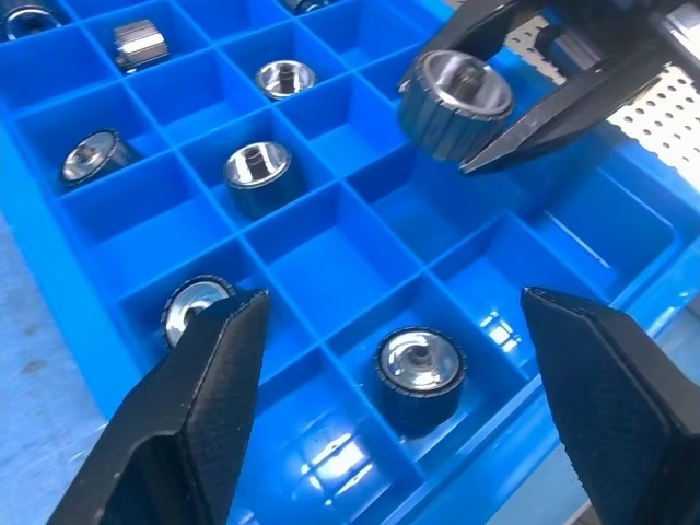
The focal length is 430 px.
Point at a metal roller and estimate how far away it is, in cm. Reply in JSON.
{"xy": [455, 104], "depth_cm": 13.2}
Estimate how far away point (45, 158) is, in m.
0.195
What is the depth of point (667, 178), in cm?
17.9
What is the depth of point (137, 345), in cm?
14.8
